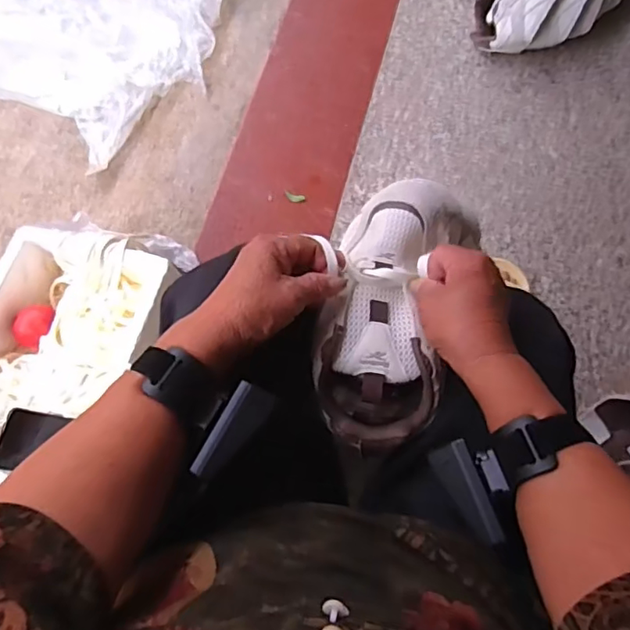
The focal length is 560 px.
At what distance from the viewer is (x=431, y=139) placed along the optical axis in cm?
102.9

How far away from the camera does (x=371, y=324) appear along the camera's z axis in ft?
1.47

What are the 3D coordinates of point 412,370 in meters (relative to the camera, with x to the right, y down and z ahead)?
(0.076, 0.043, 0.444)

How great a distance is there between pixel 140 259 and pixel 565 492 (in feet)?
2.10

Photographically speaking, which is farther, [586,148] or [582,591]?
[586,148]

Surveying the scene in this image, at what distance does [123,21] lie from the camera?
1.11m

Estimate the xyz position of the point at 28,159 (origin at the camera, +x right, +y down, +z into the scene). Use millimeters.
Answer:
(-546, -298, 1052)

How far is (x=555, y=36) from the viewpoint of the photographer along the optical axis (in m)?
1.02

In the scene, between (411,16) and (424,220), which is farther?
(411,16)

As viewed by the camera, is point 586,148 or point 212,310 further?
point 586,148

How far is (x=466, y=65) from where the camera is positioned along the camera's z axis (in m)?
1.08

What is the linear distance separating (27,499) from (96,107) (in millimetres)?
926

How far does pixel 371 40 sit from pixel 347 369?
87.6 cm

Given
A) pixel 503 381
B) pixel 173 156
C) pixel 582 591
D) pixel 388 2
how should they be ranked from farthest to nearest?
1. pixel 388 2
2. pixel 173 156
3. pixel 503 381
4. pixel 582 591

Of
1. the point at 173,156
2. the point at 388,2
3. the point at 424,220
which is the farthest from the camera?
the point at 388,2

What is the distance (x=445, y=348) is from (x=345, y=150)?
2.283ft

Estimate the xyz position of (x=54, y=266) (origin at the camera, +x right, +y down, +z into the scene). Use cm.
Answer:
(-39.9, -7.6, 85.2)

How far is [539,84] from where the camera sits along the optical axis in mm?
1075

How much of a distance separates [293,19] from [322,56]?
3.93 inches

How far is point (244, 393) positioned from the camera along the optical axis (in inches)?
15.15

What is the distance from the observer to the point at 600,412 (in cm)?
87.1

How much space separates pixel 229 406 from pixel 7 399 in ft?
1.72

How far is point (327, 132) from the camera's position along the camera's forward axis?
3.345 ft
